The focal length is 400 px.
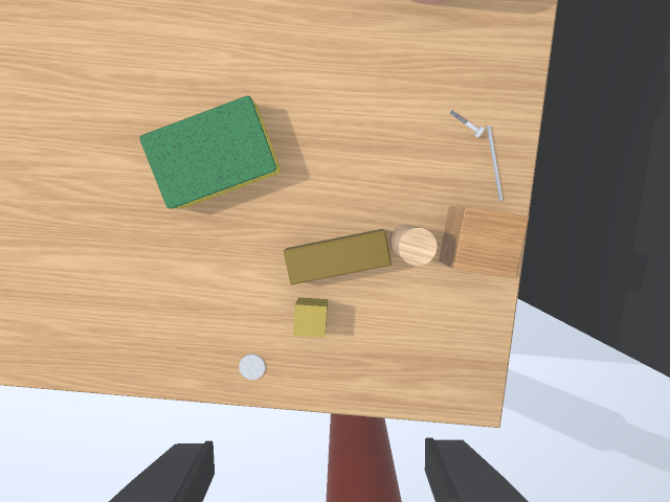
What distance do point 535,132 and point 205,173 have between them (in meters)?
0.294

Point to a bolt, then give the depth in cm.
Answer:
[468, 123], 35.2 cm

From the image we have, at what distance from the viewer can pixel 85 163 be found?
368mm

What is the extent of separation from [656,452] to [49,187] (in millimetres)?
1720

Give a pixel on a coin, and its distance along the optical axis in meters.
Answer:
(251, 366), 0.385 meters

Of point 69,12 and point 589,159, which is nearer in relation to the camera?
point 69,12

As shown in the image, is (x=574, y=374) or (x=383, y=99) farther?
(x=574, y=374)

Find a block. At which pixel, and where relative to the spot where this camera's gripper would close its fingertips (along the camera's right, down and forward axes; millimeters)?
(337, 256), offset (6, -44, 251)

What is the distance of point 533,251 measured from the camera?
41.02 inches

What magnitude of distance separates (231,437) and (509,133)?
1265 mm

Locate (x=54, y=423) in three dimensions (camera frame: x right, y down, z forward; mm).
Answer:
(-907, 558, 1289)

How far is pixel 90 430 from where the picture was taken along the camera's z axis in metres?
1.290

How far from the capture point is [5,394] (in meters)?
1.281

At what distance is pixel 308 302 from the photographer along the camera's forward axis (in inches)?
14.20

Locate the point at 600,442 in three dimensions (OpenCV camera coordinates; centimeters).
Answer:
(84.4, 61.1, 126.6)

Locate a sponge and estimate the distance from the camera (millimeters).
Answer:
[210,154], 336 millimeters

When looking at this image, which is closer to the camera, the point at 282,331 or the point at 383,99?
the point at 383,99

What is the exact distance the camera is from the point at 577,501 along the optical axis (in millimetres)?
1290

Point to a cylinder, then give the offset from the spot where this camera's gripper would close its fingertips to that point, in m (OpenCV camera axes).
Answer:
(412, 244), offset (0.064, -0.055, 0.209)

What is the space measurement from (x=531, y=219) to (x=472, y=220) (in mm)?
861

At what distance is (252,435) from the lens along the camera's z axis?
1283 mm

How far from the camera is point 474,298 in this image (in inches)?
14.82
